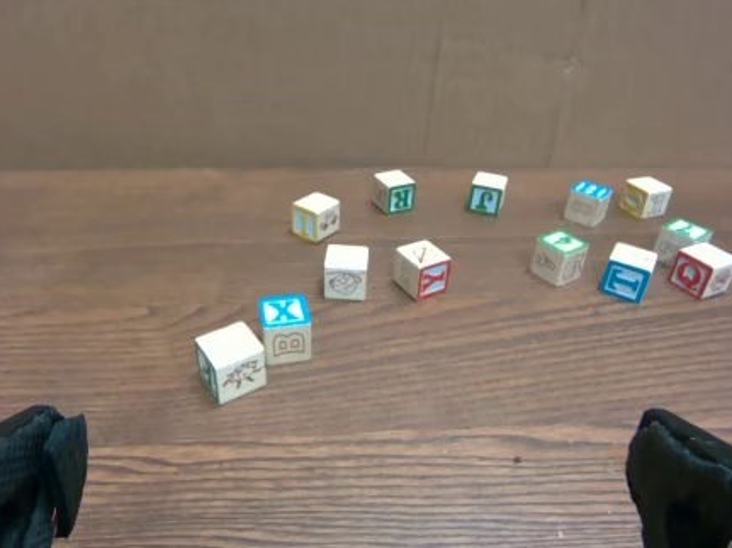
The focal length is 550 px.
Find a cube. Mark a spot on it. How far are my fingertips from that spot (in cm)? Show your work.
Where the fingertips would meet: pixel (332, 439), depth ≈ 9.5 cm
Cube: pixel (228, 346), depth ≈ 31.5 cm
Ahead = object depth − fingertip depth = 31.5 − 9.5 = 22.0 cm
Right of the fingertips ≈ -6.1 cm
Down from the fingertips ≈ 2.5 cm
Total distance = √(ahead² + right² + down²) = √(22.0² + (-6.1)² + 2.5²) = 23.0 cm
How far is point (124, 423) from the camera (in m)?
0.303
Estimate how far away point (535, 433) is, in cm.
30.6
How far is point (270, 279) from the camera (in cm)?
42.9
